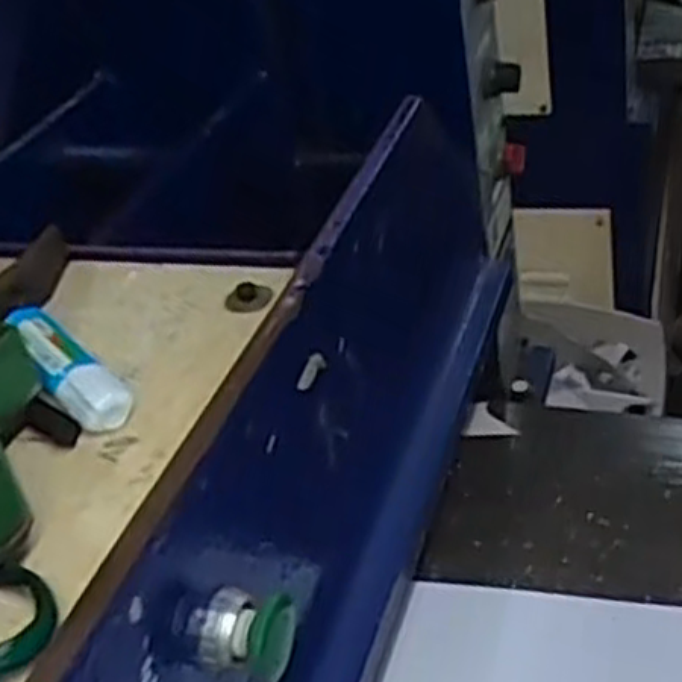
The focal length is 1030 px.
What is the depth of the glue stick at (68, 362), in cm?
46.3
